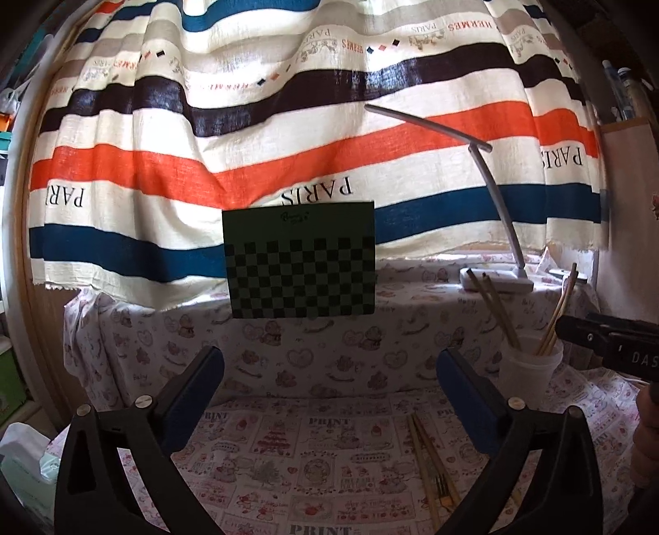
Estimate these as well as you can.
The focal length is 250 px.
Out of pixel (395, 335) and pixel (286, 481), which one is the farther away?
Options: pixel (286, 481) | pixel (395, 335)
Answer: pixel (395, 335)
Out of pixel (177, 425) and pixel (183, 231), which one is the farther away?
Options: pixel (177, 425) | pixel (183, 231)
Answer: pixel (183, 231)
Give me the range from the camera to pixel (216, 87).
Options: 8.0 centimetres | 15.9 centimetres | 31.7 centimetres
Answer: 31.7 centimetres
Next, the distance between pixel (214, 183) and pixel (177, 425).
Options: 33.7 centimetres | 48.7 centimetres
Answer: 33.7 centimetres
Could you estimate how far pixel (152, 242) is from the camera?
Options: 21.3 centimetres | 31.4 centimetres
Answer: 31.4 centimetres
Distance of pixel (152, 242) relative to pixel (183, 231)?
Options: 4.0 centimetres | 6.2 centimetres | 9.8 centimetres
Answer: 6.2 centimetres
